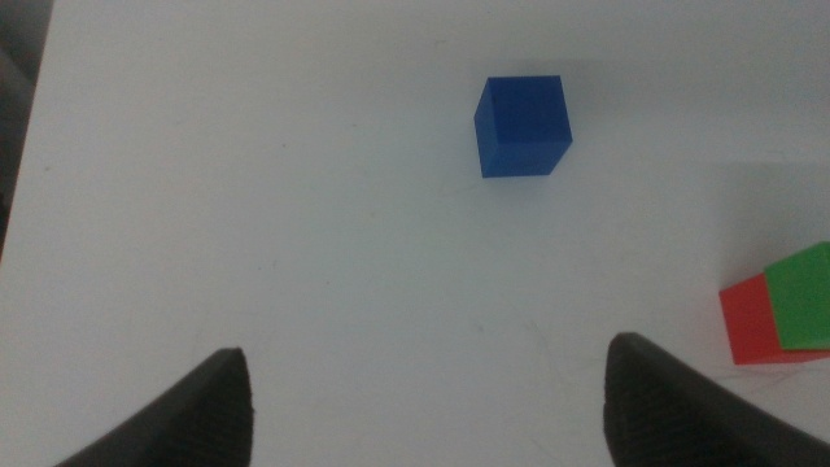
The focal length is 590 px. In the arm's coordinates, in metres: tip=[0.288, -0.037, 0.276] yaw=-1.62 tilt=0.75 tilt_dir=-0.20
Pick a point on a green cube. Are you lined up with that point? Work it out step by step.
Green cube: pixel (796, 274)
Going straight down, the gripper lands at: (373, 441)
Offset right in the image ≈ 0.224 m
Offset up in the image ≈ 0.077 m
Image right, in the arm's axes = (cos(yaw), sin(yaw)) = (cos(-1.62), sin(-1.62)) = (-0.049, -0.999)
Image up, in the arm's axes = (-sin(yaw), cos(yaw)) = (0.999, -0.049)
Move = offset right × image right + offset up × image up = 0.224 × (-0.049, -0.999) + 0.077 × (0.999, -0.049) = (0.066, -0.228) m
New position = tip + move = (0.288, -0.037) + (0.066, -0.228) = (0.354, -0.265) m
Distance to move = √(0.066² + (-0.228)²) = 0.237 m
Lined up (within 0.02 m)? 0.237 ≥ 0.02, so no
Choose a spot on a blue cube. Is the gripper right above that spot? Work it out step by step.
Blue cube: pixel (523, 127)
Going straight down, the gripper lands at: (373, 441)
Offset right in the image ≈ 0.094 m
Offset up in the image ≈ 0.188 m
Image right, in the arm's axes = (cos(yaw), sin(yaw)) = (cos(-1.62), sin(-1.62)) = (-0.049, -0.999)
Image up, in the arm's axes = (-sin(yaw), cos(yaw)) = (0.999, -0.049)
Move = offset right × image right + offset up × image up = 0.094 × (-0.049, -0.999) + 0.188 × (0.999, -0.049) = (0.183, -0.103) m
New position = tip + move = (0.288, -0.037) + (0.183, -0.103) = (0.471, -0.140) m
Distance to move = √(0.183² + (-0.103)²) = 0.210 m
Lined up (within 0.02 m)? 0.210 ≥ 0.02, so no
